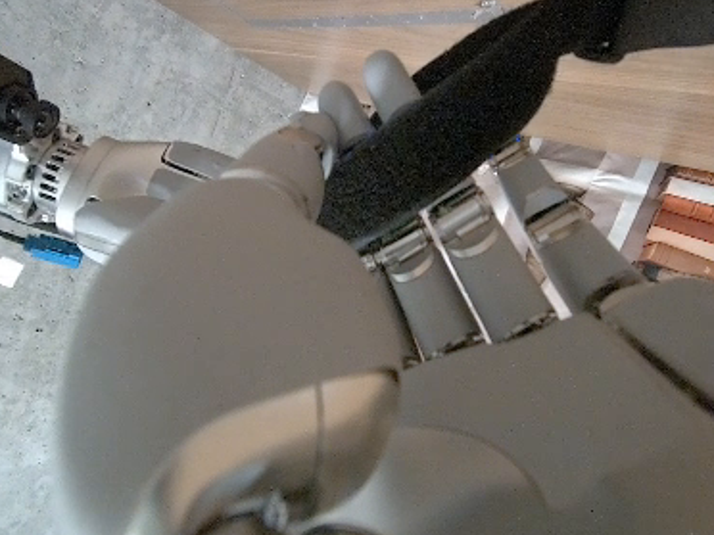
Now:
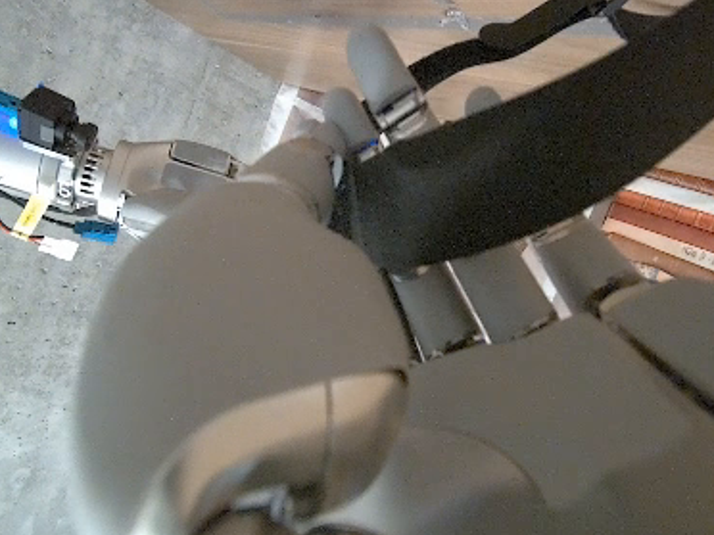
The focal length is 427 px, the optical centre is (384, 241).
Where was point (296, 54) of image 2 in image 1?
[321, 61]
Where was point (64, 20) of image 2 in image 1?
[96, 31]
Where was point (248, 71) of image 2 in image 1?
[273, 81]
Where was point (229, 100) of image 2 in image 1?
[255, 110]
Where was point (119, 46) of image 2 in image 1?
[148, 57]
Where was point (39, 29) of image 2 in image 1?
[72, 41]
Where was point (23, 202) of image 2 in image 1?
moved
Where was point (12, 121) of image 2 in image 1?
moved
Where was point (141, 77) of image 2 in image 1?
[168, 87]
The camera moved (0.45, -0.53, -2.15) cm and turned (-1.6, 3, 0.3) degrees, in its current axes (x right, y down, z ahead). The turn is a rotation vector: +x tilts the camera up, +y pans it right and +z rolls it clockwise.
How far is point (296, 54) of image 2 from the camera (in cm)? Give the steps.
Match in image 1: (321, 61)
Lens distortion: small, but non-square pixels can throw off triangulation
Depth ≈ 64.6 cm
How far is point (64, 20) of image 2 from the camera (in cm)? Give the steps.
Match in image 1: (96, 31)
Lens distortion: small, but non-square pixels can throw off triangulation
Depth ≈ 65.9 cm
